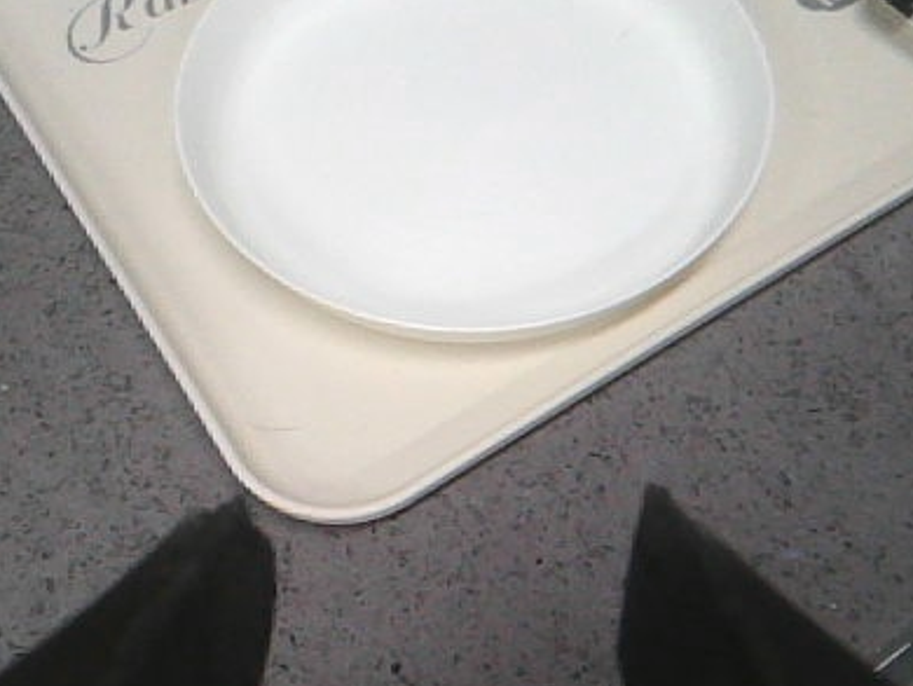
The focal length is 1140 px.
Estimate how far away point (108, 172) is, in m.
0.36
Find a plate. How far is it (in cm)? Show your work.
Pixel: (476, 113)
Opposite edges: (176, 113), (771, 113)
Size in pixels = 771 - 176 = 595 px
Physical size ~ 18.2 cm
Depth = focal length * physical size / size in pixels = 1140 * 18.2 / 595 = 34.9 cm
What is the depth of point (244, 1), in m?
0.38
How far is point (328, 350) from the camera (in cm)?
32.6
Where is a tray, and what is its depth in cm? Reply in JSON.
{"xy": [335, 417], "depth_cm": 31.4}
